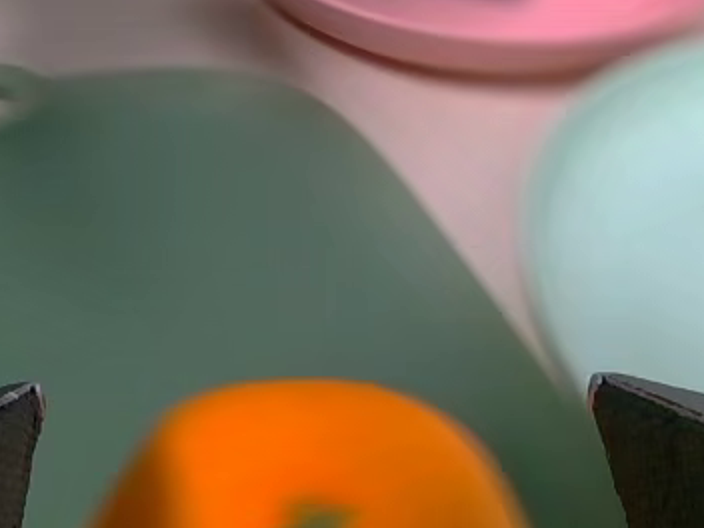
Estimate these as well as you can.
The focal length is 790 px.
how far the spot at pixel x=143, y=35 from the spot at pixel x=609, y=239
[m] About 0.160 meters.
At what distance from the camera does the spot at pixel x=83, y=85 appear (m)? Looks like 0.244 meters.
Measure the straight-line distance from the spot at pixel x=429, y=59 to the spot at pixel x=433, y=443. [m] Looks like 0.180 meters.
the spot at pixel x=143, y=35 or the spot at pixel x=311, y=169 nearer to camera The spot at pixel x=311, y=169, it seems.
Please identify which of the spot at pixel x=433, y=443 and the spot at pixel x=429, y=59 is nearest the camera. The spot at pixel x=433, y=443 is closer.
